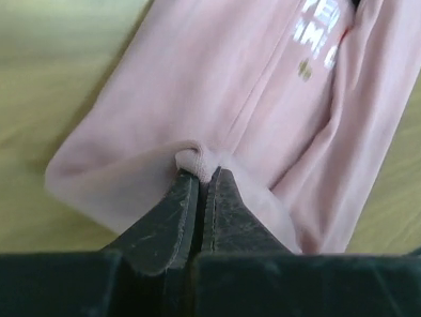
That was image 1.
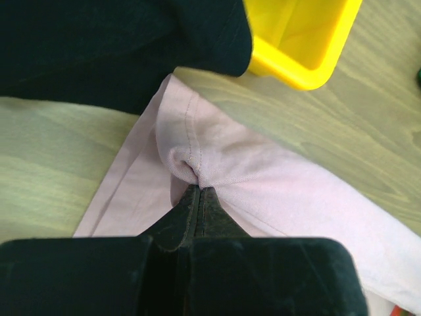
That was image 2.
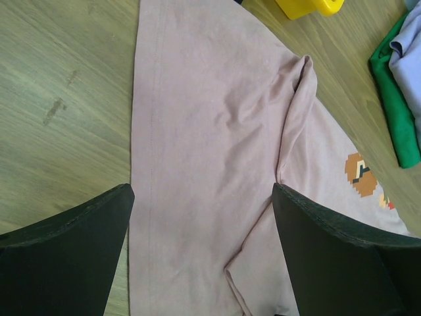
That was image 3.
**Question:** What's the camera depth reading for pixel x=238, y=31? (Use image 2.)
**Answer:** 10 cm or so.

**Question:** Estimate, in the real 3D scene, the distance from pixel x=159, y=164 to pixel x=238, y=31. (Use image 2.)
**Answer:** Around 12 cm.

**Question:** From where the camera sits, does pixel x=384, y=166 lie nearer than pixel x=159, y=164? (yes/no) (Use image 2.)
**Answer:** no

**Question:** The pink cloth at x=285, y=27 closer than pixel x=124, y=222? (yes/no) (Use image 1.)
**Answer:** no

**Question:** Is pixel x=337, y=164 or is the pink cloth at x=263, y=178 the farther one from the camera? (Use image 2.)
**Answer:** Pixel x=337, y=164 lies farther out.

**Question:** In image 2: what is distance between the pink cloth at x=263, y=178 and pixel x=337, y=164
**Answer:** About 12 cm.

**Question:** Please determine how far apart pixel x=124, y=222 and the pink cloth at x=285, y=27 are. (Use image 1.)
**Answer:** About 16 cm.

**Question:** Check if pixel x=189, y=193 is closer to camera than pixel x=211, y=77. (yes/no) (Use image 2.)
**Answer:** yes

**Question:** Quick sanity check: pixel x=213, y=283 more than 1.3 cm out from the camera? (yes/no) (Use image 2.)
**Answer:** yes

